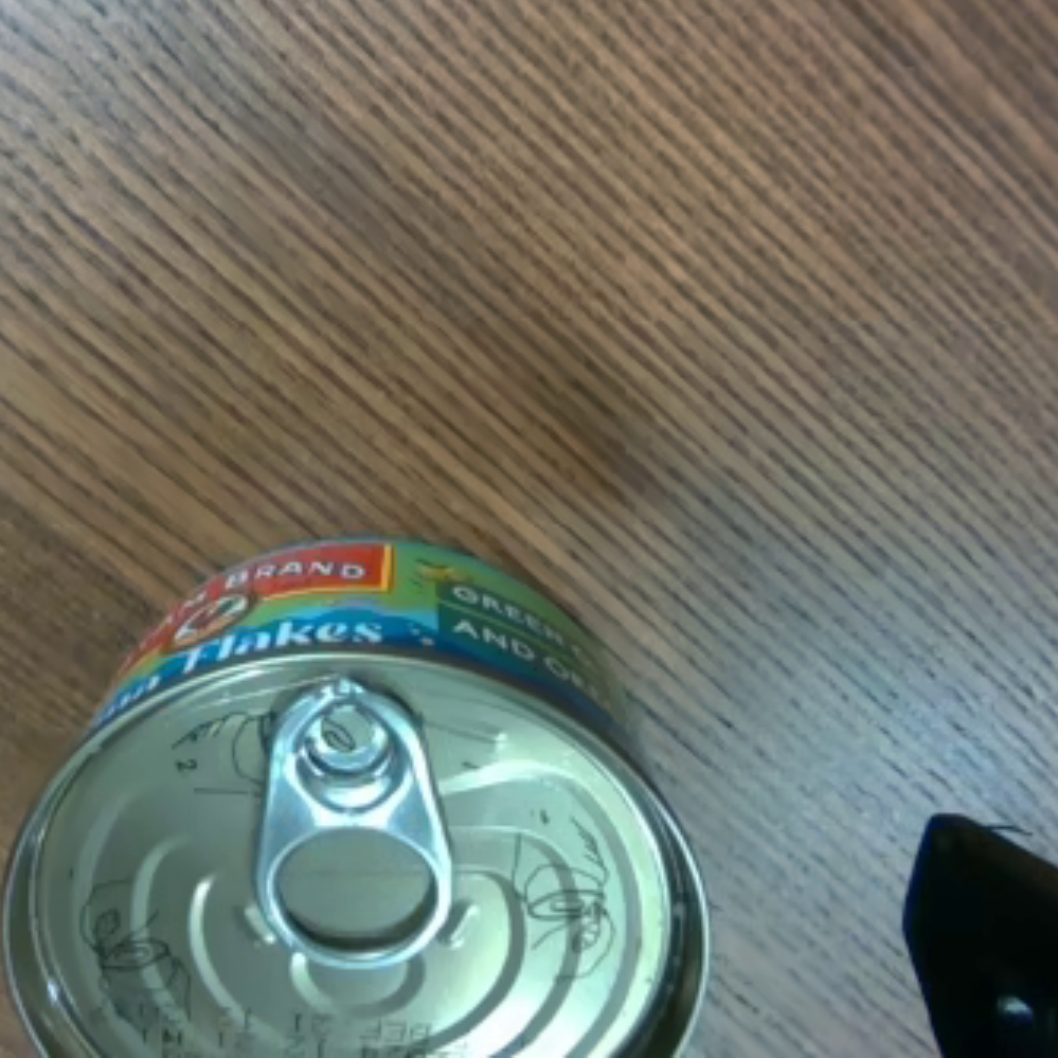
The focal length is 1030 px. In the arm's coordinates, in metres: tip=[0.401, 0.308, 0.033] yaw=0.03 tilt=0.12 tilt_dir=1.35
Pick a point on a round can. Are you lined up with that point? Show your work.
Round can: at (354, 862)
Going straight down, the gripper lands at: (408, 803)
Gap right in the image ≈ -0.006 m
Gap up in the image ≈ -0.008 m
Image right, in the arm's axes = (cos(yaw), sin(yaw)) = (cos(0.03), sin(0.03)) = (1.000, 0.030)
Image up, in the arm's axes = (-sin(yaw), cos(yaw)) = (-0.030, 1.000)
Move = gap right * image right + gap up * image up = -0.006 * (1.000, 0.030) + (-0.008) * (-0.030, 1.000) = (-0.006, -0.008) m
Goal = tip + move = (0.401, 0.308) + (-0.006, -0.008) = (0.395, 0.300) m
Length of the move = sqrt((-0.006)^2 + (-0.008)^2) = 0.010 m
Lined up (within 0.02 m)? 0.010 < 0.02, so yes
